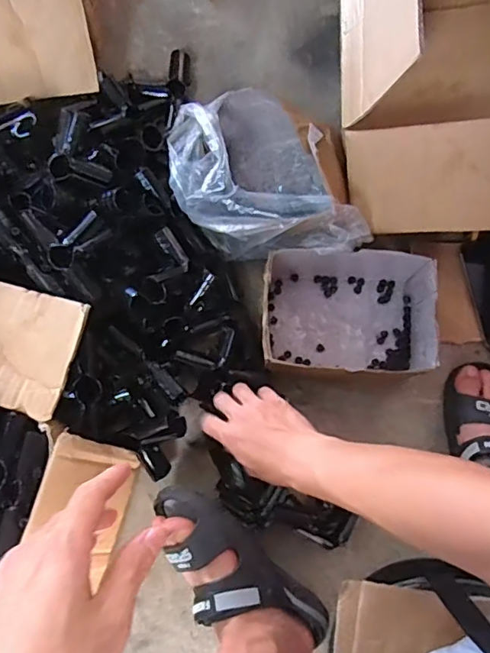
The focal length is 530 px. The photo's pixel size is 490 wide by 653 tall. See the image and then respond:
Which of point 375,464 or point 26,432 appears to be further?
point 26,432

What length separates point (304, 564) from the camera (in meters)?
0.67

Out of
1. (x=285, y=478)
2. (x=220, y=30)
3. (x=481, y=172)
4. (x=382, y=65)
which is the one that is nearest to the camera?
(x=285, y=478)

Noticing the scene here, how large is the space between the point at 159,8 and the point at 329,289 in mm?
528

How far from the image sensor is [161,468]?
66.6cm

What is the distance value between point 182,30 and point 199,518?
0.73 metres

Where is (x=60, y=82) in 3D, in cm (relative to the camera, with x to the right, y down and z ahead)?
(-25.8, -34.1, 73.2)

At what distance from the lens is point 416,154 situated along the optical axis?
63.8 cm

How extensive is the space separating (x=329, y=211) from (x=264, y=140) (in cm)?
19.9

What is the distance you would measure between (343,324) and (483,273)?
0.691ft

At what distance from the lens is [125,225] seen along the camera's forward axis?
2.209 ft

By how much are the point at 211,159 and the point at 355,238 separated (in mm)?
204

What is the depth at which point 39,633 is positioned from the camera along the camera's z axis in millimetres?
248

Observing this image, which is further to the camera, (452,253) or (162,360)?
(452,253)

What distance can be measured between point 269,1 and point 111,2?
254mm

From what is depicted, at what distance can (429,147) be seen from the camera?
0.63m

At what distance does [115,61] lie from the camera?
81.5 centimetres

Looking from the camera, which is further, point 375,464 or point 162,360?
point 162,360

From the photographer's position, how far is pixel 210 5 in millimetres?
830

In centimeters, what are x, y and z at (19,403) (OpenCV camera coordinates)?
(-24.6, 8.4, 57.2)

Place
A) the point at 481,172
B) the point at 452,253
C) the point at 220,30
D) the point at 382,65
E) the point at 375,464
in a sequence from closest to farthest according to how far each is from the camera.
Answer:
the point at 375,464
the point at 382,65
the point at 481,172
the point at 452,253
the point at 220,30

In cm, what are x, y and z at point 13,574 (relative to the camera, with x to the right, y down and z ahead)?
(-11.9, 12.7, 27.0)

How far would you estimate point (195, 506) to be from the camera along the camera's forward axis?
0.60m
